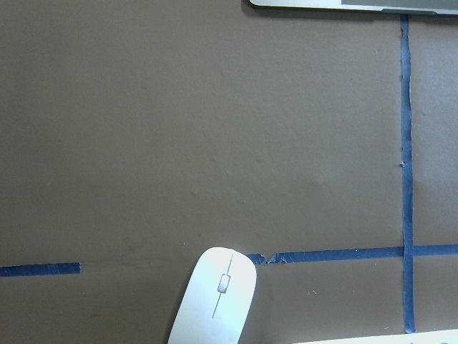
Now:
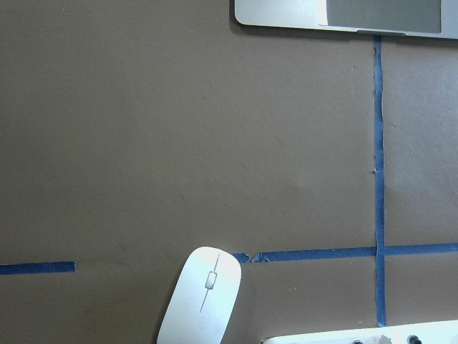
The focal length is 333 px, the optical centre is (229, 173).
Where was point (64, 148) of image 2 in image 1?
[67, 143]
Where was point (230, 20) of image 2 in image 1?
[241, 1]
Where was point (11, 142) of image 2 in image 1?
[12, 137]
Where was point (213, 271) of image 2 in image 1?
[226, 273]
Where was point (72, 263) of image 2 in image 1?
[77, 264]
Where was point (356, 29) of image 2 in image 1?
[380, 8]
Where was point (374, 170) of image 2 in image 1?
[401, 163]
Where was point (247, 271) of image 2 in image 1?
[262, 274]
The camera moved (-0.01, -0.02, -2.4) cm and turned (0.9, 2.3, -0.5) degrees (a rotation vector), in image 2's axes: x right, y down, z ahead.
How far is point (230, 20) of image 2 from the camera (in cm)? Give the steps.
Same point in image 1: (241, 1)
Lens distortion: small
Without the rotation = (241, 1) rotated by (-0.9, -2.3, 0.5) degrees = (229, 8)
Disparity in y = 8 - 20 = -12 px
Pixels from centre = 8 - 173 = -165 px
Depth = (focal length · move down - pixels from centre · move ahead) / disparity = (333 · (-0.02) - (-165) · (-2.4)) / (-12) = (-6.66 - 396) / (-12) = -402.66 / (-12) = 33.6 cm
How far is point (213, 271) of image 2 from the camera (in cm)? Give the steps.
Same point in image 1: (226, 273)
Lens distortion: small
Without the rotation = (226, 273) rotated by (-0.9, -2.3, 0.5) degrees = (212, 279)
Disparity in y = 279 - 271 = 8 px, too small to triangulate
Depth ≈ 30.8 cm
